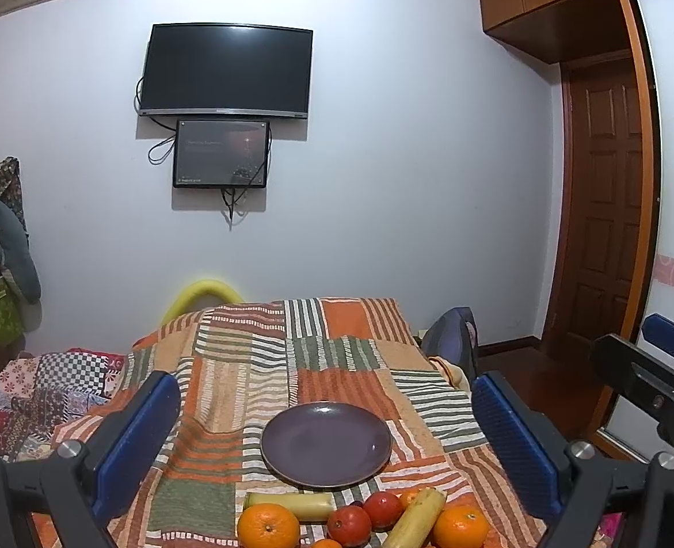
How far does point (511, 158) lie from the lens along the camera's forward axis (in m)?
1.855

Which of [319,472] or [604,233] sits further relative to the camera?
[604,233]

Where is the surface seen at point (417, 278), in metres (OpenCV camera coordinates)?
(0.419, 0.025, 1.815)

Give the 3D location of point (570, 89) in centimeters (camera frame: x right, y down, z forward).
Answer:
(154.9, -121.0, 172.8)

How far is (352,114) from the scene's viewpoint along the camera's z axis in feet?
4.995

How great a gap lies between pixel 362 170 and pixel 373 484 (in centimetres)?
141.3

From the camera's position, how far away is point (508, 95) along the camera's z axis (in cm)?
176.4

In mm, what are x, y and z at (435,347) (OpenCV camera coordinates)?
(491, 365, 1684)

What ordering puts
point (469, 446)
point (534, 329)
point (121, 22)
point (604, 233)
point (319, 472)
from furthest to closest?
point (534, 329) > point (604, 233) > point (121, 22) > point (469, 446) > point (319, 472)

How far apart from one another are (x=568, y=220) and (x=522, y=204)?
35.6 cm

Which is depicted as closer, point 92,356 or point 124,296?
point 92,356

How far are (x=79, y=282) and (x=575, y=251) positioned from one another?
2741 mm

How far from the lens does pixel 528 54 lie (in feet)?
5.766

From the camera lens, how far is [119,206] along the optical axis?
4.241 feet

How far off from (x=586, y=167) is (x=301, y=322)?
2019mm

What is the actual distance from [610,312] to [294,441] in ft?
6.595

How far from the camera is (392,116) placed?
62.31 inches

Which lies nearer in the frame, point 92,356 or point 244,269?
point 92,356

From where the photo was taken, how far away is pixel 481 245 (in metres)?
1.907

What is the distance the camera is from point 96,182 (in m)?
1.234

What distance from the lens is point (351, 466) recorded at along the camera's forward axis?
1.440 feet

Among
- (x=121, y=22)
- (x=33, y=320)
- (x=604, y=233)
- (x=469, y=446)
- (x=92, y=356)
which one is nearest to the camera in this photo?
(x=469, y=446)

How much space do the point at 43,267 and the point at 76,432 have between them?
1296mm
